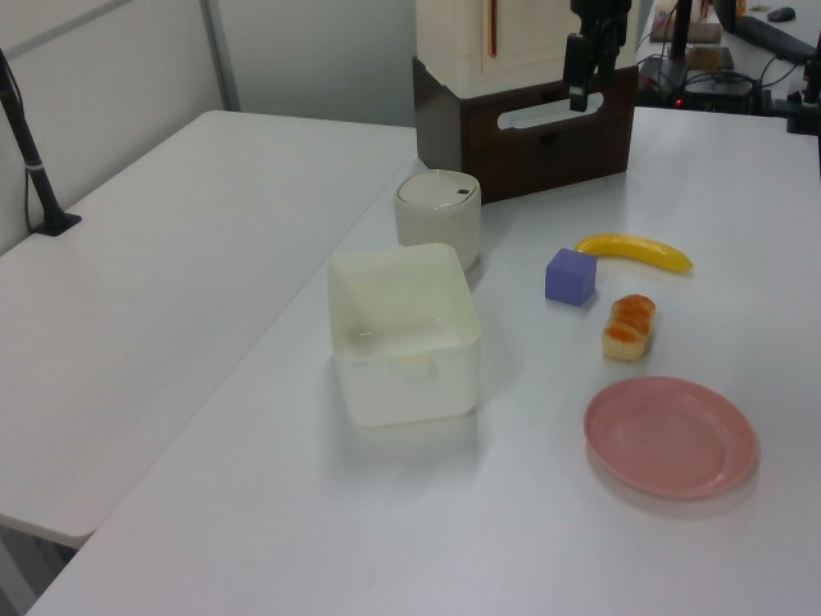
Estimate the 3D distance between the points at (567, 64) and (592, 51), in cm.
4.4
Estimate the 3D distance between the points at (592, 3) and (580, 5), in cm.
1.6
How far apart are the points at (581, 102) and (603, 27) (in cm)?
9.3
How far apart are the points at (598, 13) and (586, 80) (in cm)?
7.9
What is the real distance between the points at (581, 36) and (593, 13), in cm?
3.0
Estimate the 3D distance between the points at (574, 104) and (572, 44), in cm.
8.4
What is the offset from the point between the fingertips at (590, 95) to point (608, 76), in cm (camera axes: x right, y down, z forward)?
2.9, -3.1, 1.7
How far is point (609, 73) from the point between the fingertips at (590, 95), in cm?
4.7
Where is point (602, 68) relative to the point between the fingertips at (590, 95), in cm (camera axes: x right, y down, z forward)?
1.9, -4.1, 1.6
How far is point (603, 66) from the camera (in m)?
1.066
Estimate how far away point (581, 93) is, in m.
0.998
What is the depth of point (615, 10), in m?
0.945
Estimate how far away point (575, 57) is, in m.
0.957
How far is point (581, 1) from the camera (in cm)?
94.9
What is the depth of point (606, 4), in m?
0.938
